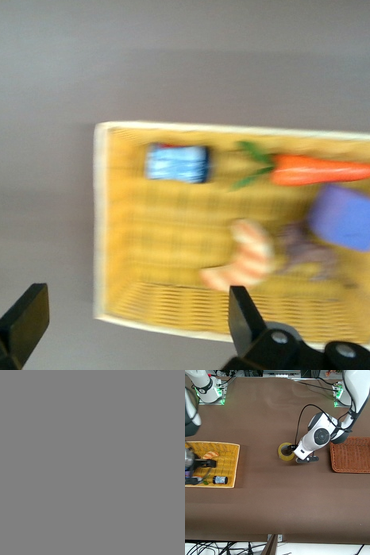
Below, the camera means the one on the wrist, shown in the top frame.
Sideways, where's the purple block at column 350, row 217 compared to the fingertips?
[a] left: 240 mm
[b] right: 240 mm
b
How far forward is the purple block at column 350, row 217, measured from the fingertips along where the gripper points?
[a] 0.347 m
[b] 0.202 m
b
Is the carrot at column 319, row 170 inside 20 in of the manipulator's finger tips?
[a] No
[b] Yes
b
